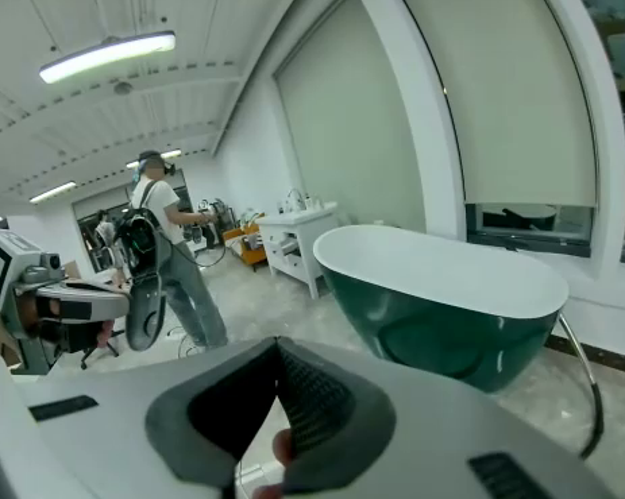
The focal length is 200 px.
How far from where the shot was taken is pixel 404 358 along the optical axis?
2.994 ft

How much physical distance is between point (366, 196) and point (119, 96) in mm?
2772

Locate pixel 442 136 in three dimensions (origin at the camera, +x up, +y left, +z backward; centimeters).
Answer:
(60.4, -73.3, -96.5)

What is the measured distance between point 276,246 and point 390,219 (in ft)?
3.30

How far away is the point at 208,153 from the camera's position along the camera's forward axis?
4075mm

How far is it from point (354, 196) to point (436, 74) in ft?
3.77

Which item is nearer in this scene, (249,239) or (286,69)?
(286,69)

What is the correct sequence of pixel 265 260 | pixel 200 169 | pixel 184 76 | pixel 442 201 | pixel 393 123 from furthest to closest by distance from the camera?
pixel 200 169 > pixel 265 260 > pixel 184 76 > pixel 393 123 > pixel 442 201

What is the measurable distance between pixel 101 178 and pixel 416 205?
604.8 centimetres

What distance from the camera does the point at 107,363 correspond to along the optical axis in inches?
46.45

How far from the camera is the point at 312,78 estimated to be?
64.94 inches

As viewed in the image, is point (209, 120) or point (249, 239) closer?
point (249, 239)

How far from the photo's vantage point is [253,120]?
2.54 metres

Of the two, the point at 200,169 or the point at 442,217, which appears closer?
the point at 442,217

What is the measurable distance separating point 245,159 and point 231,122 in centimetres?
84.9

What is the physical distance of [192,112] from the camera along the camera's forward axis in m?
2.70

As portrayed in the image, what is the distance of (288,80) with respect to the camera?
1.90 meters

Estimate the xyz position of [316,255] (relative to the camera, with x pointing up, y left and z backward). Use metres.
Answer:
(-0.034, -0.023, -1.112)

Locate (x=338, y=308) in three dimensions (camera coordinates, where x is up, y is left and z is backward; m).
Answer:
(-0.483, -0.216, -1.665)

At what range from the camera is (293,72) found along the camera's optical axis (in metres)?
1.78

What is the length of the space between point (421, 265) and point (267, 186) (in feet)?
7.79

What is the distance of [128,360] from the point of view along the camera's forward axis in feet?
4.06

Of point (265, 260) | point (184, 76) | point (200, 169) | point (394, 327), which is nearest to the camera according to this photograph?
point (394, 327)
